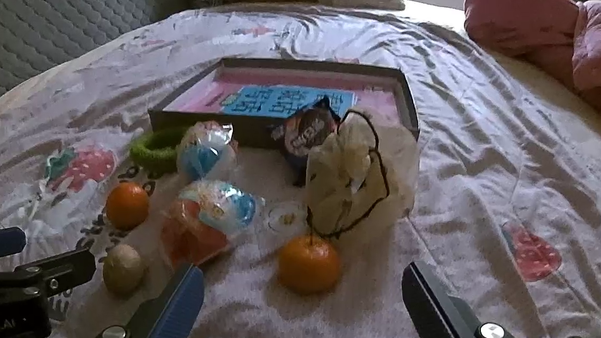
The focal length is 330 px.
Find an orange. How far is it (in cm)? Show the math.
Pixel: (309, 263)
Opposite edges: (278, 264), (340, 264)
Span in the image = 340 − 278 = 62 px
Real span ≈ 3.9 cm
Depth = focal length × real span ÷ span in the image = 330 × 3.9 ÷ 62 = 20.8 cm
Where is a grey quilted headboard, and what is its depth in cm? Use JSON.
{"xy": [54, 8], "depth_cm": 61.5}
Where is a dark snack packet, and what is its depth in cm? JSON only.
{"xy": [309, 125], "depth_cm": 28.7}
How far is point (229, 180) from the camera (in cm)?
28.8
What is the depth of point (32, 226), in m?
0.231
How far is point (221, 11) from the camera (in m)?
1.001
